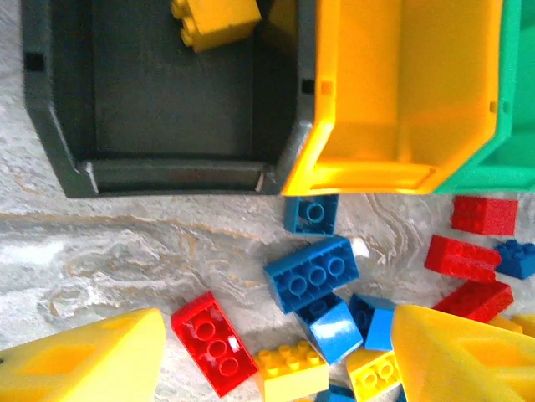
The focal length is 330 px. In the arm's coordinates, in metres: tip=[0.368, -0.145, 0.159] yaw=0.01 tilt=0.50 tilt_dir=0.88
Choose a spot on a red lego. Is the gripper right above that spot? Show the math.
Red lego: pixel (201, 326)
Where the gripper would land: (207, 239)
Offset right in the image ≈ -0.008 m
Offset up in the image ≈ -0.055 m
Image right, in the arm's axes = (cos(yaw), sin(yaw)) = (cos(0.01), sin(0.01)) = (1.000, 0.010)
Image up, in the arm's axes = (-sin(yaw), cos(yaw)) = (-0.010, 1.000)
Move = offset right × image right + offset up × image up = -0.008 × (1.000, 0.010) + (-0.055) × (-0.010, 1.000) = (-0.007, -0.055) m
Goal = tip + move = (0.368, -0.145) + (-0.007, -0.055) = (0.361, -0.200) m
Length of the move = √((-0.007)² + (-0.055)²) = 0.055 m
Lined up (within 0.02 m)? 0.055 ≥ 0.02, so no
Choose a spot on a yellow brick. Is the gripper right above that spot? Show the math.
Yellow brick: pixel (212, 23)
Where the gripper would land: (207, 239)
Offset right in the image ≈ 0.000 m
Offset up in the image ≈ 0.129 m
Image right, in the arm's axes = (cos(yaw), sin(yaw)) = (cos(0.01), sin(0.01)) = (1.000, 0.010)
Image up, in the arm's axes = (-sin(yaw), cos(yaw)) = (-0.010, 1.000)
Move = offset right × image right + offset up × image up = 0.000 × (1.000, 0.010) + 0.129 × (-0.010, 1.000) = (-0.001, 0.129) m
Goal = tip + move = (0.368, -0.145) + (-0.001, 0.129) = (0.367, -0.016) m
Length of the move = √((-0.001)² + 0.129²) = 0.129 m
Lined up (within 0.02 m)? 0.129 ≥ 0.02, so no
